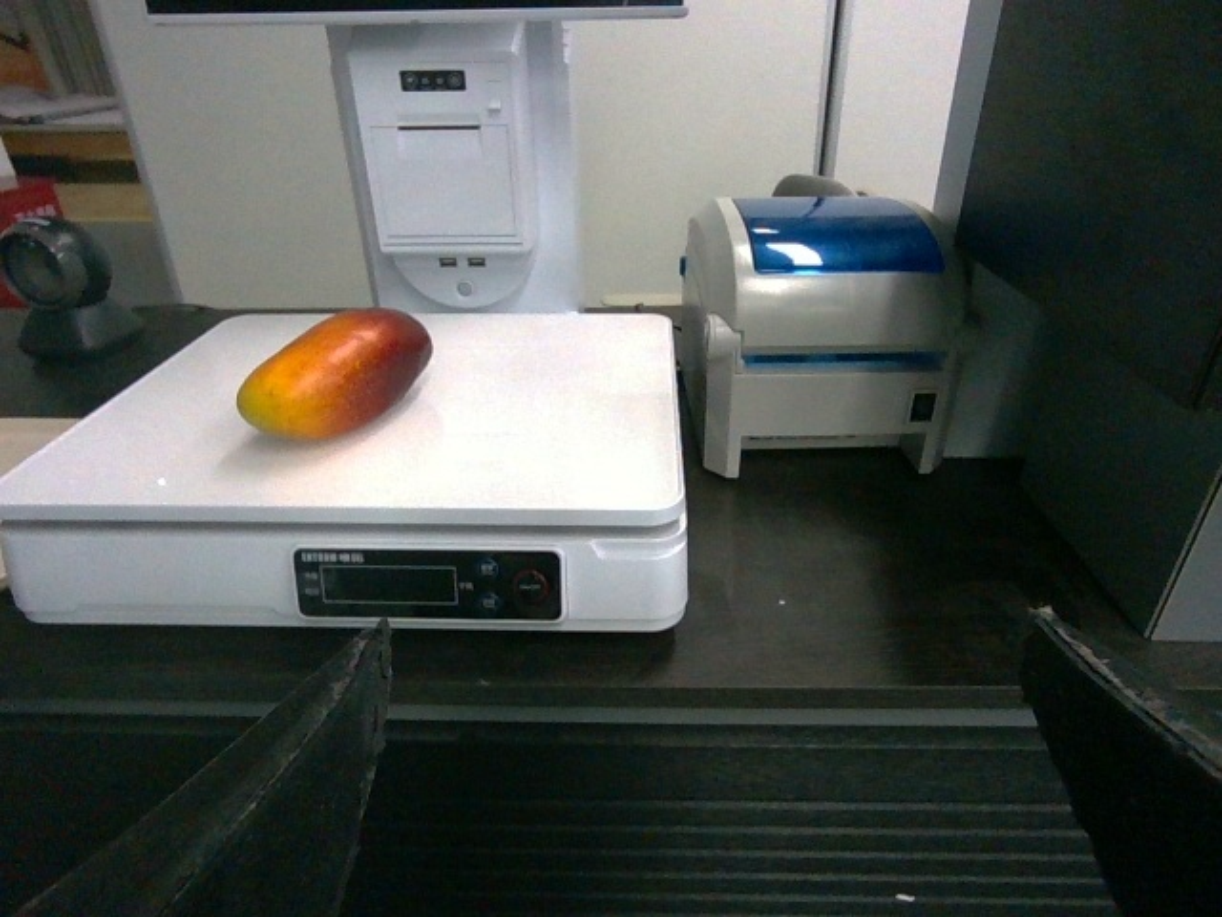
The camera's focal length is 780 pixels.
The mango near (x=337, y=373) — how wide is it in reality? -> 5.8 cm
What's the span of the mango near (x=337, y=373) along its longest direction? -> 11.0 cm
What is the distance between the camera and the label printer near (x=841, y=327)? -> 50.5 cm
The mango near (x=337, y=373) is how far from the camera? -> 40.7 cm
